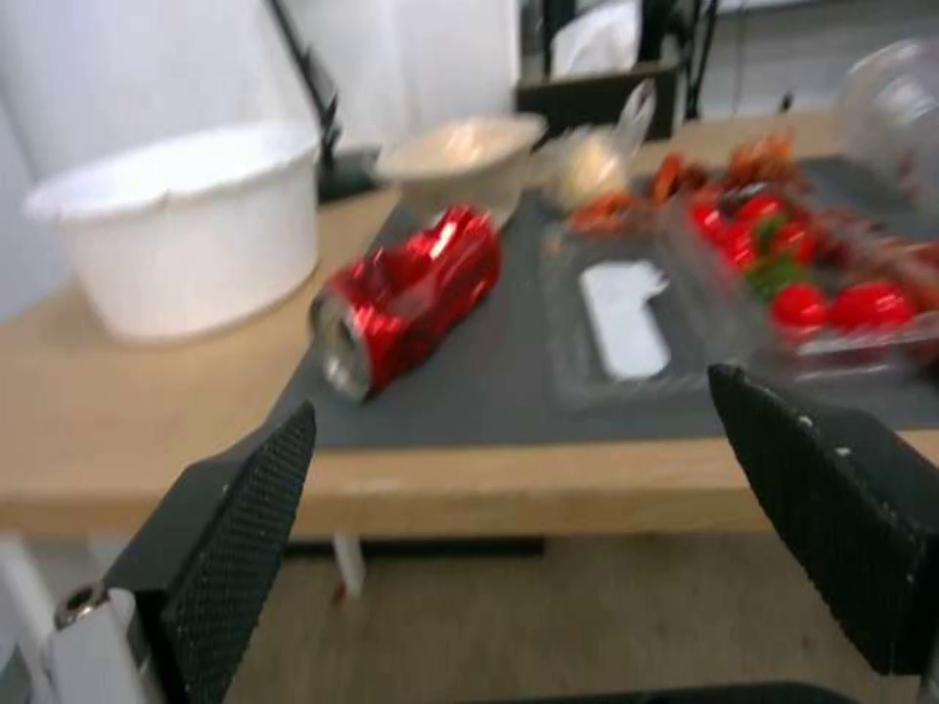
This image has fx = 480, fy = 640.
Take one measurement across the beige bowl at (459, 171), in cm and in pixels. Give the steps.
Real span ≈ 14.4 cm
Opposite edges: (376, 171), (526, 171)
Span in pixels = 526 − 376 = 150 px
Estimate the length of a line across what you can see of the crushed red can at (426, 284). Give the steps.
Real span ≈ 14.3 cm
Opposite edges: (318, 358), (497, 237)
Span in pixels = √((497 − 318)² + (358 − 237)²) = 216 px
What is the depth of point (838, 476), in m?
0.074
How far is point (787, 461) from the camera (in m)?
0.086
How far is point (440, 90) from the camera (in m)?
0.754
